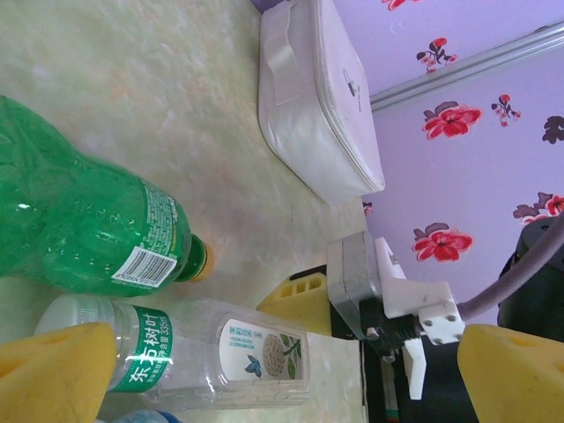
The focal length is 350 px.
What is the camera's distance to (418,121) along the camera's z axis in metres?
0.802

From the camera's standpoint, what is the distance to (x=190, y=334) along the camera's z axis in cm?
18.5

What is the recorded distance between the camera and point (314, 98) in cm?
37.5

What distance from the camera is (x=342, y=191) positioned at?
0.506m

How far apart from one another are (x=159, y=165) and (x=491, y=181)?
0.697m

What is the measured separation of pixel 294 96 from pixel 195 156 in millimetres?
153

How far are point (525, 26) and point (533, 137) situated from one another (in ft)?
0.705

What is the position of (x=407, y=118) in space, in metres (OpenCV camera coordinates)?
(0.296, -0.219, 0.815)

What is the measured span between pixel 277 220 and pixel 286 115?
12.0 cm

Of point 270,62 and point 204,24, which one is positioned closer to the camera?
point 204,24

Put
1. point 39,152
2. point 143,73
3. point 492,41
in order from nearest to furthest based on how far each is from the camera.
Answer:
point 39,152
point 143,73
point 492,41

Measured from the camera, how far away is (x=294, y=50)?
1.320ft

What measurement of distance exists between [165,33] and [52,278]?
23.7 cm

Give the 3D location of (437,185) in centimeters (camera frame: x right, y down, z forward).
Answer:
(34.3, -5.7, 76.1)

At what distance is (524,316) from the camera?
0.167m

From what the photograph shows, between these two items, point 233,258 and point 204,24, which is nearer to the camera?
point 233,258

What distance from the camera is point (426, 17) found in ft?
2.010

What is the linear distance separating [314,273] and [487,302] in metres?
0.119

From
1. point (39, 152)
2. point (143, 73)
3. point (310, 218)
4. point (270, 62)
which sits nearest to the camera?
point (39, 152)

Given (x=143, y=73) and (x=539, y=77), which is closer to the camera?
(x=143, y=73)

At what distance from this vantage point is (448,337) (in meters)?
0.172

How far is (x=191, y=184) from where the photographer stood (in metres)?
0.280

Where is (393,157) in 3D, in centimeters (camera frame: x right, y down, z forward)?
(26.3, -12.7, 81.7)
